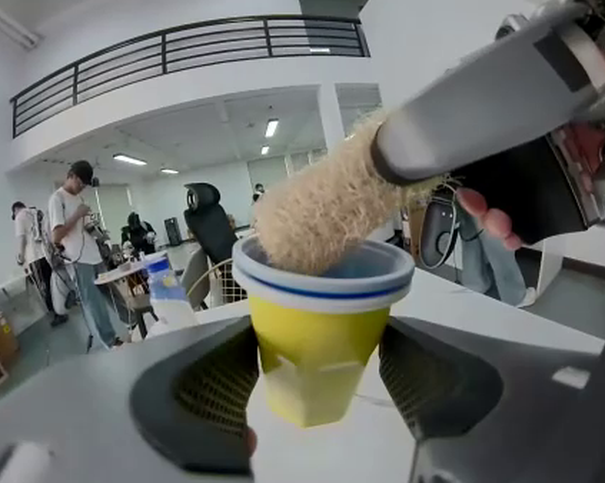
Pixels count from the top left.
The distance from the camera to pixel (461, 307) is 34.4 cm.
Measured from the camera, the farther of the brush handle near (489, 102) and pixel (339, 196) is pixel (339, 196).
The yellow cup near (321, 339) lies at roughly 6.9 cm from the camera.
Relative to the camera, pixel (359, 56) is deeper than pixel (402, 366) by 250.6 cm.
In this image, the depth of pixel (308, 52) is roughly 255.3 cm.
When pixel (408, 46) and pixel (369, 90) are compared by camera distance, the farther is pixel (369, 90).
